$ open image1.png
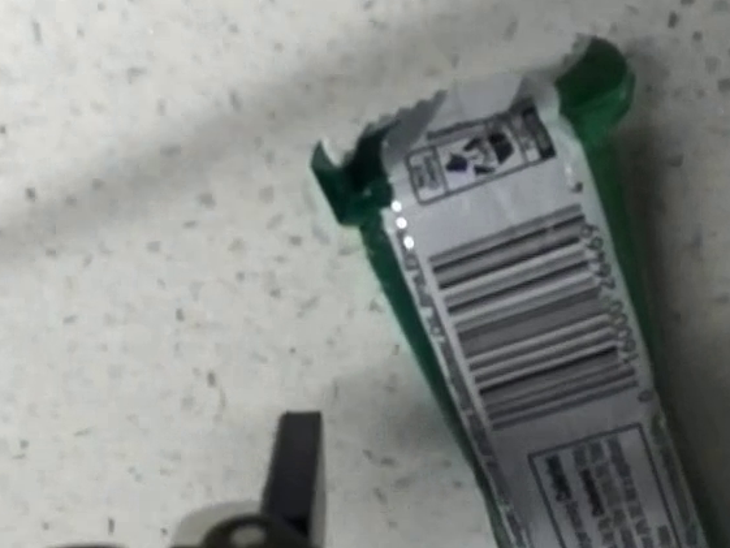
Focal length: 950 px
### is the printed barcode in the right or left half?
Right

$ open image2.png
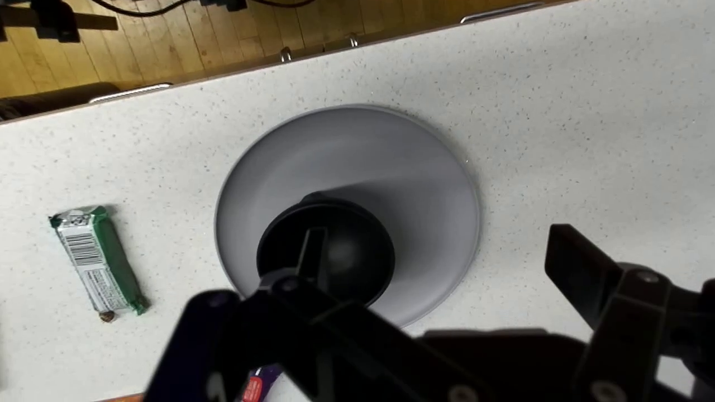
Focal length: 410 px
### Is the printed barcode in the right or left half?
Left

